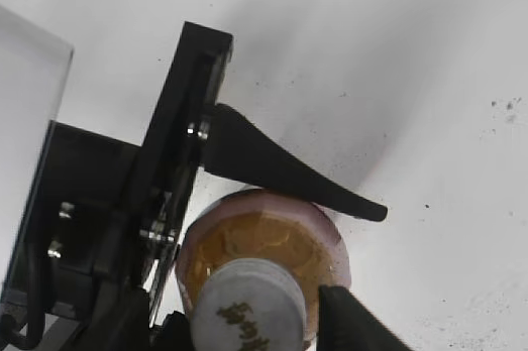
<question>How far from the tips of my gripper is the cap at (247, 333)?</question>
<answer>That's about 0.2 in.</answer>
